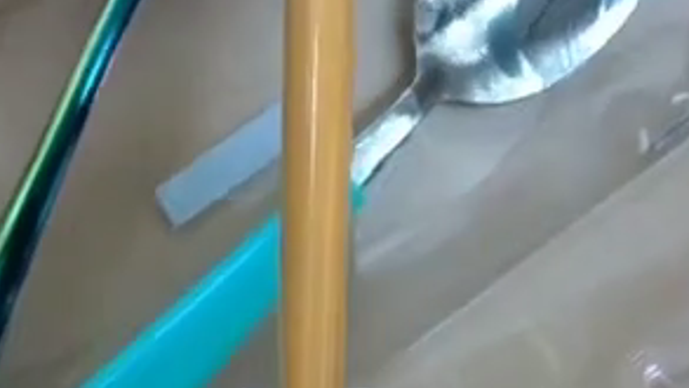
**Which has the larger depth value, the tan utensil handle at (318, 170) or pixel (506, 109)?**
pixel (506, 109)

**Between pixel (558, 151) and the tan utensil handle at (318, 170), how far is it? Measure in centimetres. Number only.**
10.4

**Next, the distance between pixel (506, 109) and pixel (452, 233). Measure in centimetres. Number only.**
2.9

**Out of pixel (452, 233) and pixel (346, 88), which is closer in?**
pixel (346, 88)

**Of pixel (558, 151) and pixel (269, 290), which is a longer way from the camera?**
pixel (558, 151)

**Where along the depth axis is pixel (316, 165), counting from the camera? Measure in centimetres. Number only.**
8.9

